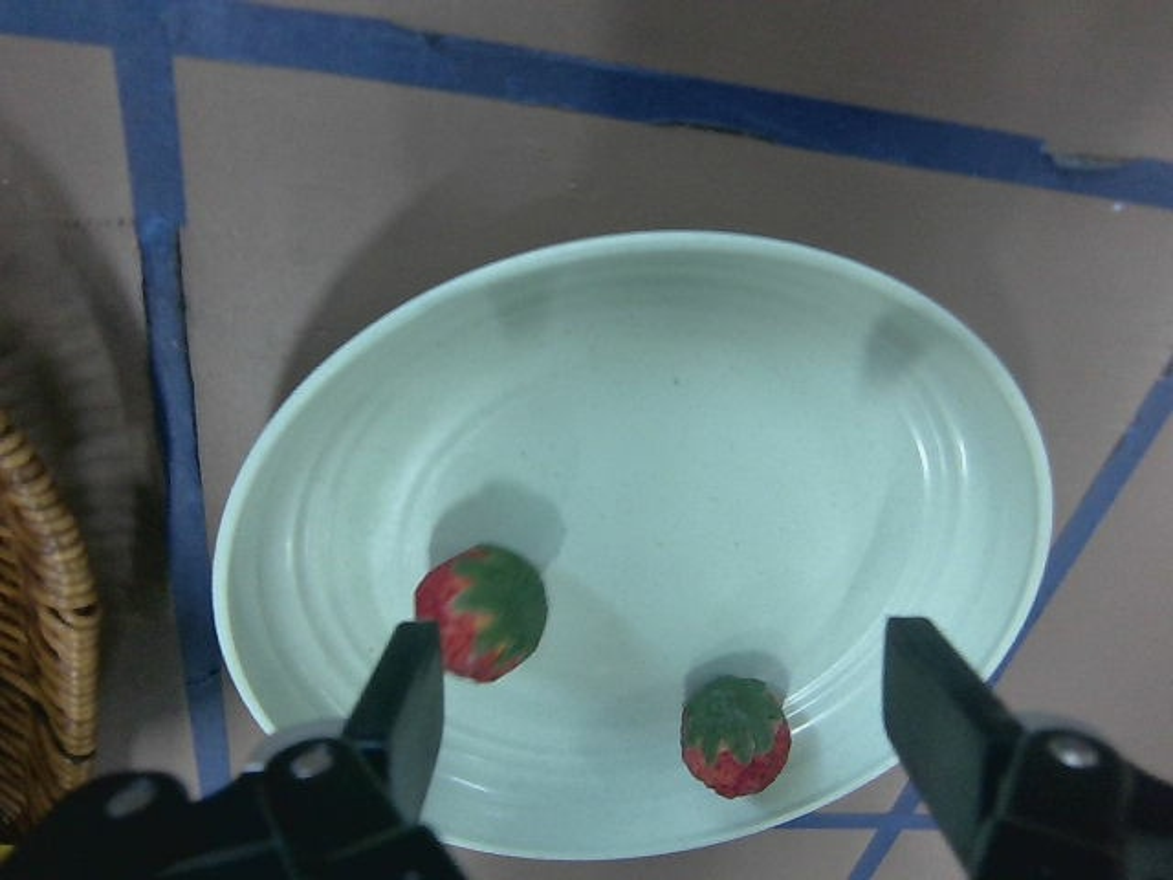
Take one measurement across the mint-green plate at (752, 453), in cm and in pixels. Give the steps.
Actual span ≈ 18.5 cm
Opposite edges: (218, 627), (1045, 462)
Apparent span = √((1045 - 218)² + (627 - 462)²) = 843 px
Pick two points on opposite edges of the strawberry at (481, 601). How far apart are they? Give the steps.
Actual span ≈ 3.0 cm
Opposite edges: (455, 556), (517, 664)
Apparent span = √((517 - 455)² + (664 - 556)²) = 125 px
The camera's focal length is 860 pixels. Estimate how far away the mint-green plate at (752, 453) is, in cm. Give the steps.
Distance from the camera = focal length · actual span / apparent span = 860 · 18.5 / 843 = 18.9 cm
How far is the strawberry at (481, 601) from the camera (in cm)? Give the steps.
Distance from the camera = focal length · actual span / apparent span = 860 · 3.0 / 125 = 20.6 cm
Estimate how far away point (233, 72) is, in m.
0.153
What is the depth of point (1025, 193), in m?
0.180
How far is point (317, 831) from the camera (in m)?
0.087
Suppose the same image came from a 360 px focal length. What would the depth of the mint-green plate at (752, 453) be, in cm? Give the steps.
Distance from the camera = focal length · actual span / apparent span = 360 · 18.5 / 843 = 7.9 cm
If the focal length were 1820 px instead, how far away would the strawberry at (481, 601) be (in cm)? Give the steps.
Distance from the camera = focal length · actual span / apparent span = 1820 · 3.0 / 125 = 43.7 cm
